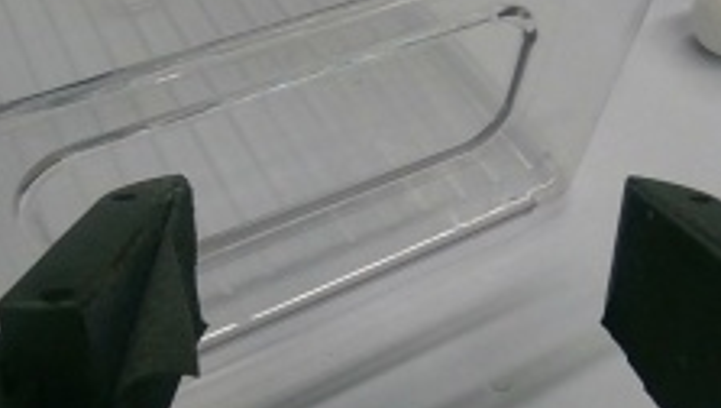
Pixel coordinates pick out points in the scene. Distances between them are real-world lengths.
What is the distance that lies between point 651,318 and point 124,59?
164mm

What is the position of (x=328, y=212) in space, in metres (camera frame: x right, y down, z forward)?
(-0.008, 0.002, 0.177)

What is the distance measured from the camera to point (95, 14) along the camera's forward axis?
218 mm

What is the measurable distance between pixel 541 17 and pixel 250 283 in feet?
0.28

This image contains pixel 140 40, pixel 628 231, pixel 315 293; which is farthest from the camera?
pixel 140 40

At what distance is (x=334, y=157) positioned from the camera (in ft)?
0.62

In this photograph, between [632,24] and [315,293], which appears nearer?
[632,24]

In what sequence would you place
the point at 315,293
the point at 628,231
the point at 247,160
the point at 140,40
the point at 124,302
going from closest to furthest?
the point at 124,302 → the point at 628,231 → the point at 315,293 → the point at 247,160 → the point at 140,40

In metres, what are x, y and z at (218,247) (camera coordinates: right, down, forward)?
(-0.034, 0.011, 0.170)

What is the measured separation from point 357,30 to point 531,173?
9.7 cm

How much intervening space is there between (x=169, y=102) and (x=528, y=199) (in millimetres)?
112

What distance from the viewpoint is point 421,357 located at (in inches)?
6.09

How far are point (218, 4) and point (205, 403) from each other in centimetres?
12.8

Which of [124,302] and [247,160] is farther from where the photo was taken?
[247,160]

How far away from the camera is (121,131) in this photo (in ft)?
0.31

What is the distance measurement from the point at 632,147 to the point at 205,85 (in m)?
0.14

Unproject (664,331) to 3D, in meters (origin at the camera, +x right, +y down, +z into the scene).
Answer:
(0.042, 0.018, 0.095)

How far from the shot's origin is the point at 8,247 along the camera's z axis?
10.4 cm

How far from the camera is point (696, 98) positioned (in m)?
0.21

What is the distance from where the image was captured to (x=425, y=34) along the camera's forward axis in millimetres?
111

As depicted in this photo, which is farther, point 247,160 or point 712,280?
point 247,160

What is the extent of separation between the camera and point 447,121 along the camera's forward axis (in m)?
0.20

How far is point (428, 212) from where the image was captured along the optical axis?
0.18 m
